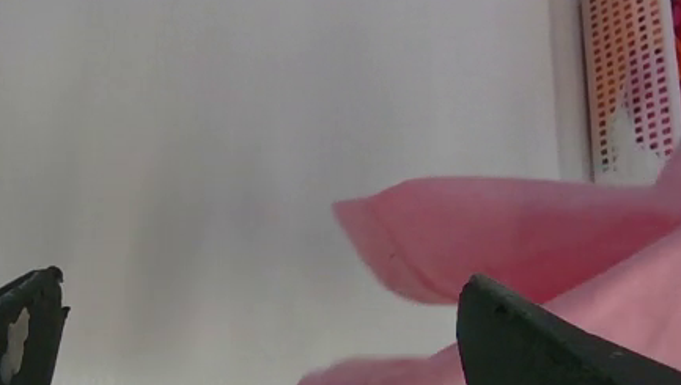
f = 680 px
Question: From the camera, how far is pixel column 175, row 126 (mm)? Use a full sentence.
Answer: Looking through the camera, pixel column 175, row 126 is about 399 millimeters away.

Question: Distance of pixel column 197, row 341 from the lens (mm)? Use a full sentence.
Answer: The depth of pixel column 197, row 341 is 381 millimeters.

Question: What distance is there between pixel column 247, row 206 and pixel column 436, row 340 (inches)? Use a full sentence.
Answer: The distance of pixel column 247, row 206 from pixel column 436, row 340 is about 7.7 inches.

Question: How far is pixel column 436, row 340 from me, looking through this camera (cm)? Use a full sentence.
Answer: Pixel column 436, row 340 sits 52.9 centimeters from the camera.

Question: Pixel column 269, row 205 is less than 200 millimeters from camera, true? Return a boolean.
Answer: false

